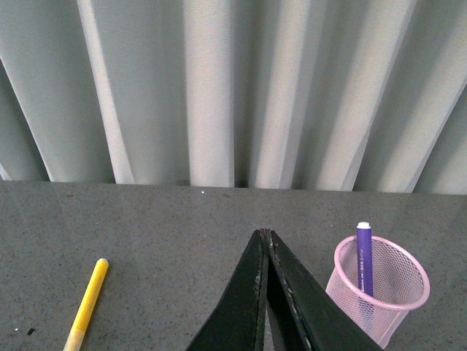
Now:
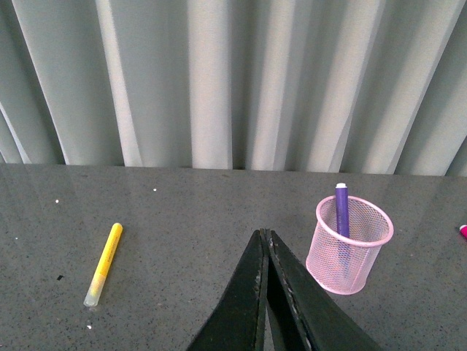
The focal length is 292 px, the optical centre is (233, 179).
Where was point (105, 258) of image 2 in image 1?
[85, 306]
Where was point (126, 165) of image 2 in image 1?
[117, 182]
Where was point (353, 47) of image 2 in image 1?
[375, 55]
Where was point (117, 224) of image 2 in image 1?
[101, 261]
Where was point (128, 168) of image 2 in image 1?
[119, 186]
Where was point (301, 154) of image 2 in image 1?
[311, 170]
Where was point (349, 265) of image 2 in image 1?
[376, 327]
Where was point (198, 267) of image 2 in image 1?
[194, 316]
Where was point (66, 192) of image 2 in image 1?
[47, 217]
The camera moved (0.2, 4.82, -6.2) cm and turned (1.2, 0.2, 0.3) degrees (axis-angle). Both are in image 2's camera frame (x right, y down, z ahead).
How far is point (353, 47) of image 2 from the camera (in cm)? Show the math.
Same point in image 1: (375, 55)
Lens distortion: small
Corrected for the turn = (375, 55) rotated by (-1.2, -0.2, -0.3) degrees = (372, 62)
Disparity in x = 372 − 353 = 19 px
Pixels from centre = 372 − 233 = 139 px
Depth = (focal length × move right − pixels from centre × move ahead) ÷ disparity = (292 × 0.2 − 139 × (-6.2)) ÷ 19 = (58.4 − (-861.8)) ÷ 19 = 920.2 ÷ 19 = 48.4 cm
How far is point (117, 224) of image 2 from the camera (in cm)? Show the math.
Same point in image 1: (101, 261)
Lens distortion: small
Corrected for the turn = (101, 261) rotated by (-1.2, -0.2, -0.3) degrees = (99, 268)
Disparity in y = 268 − 224 = 44 px
Pixels from centre = 268 − 179 = 89 px
Depth = (focal length × move down − pixels from centre × move ahead) ÷ disparity = (292 × 4.82 − 89 × (-6.2)) ÷ 44 = (1407.44 − (-551.8)) ÷ 44 = 1959.24 ÷ 44 = 44.5 cm
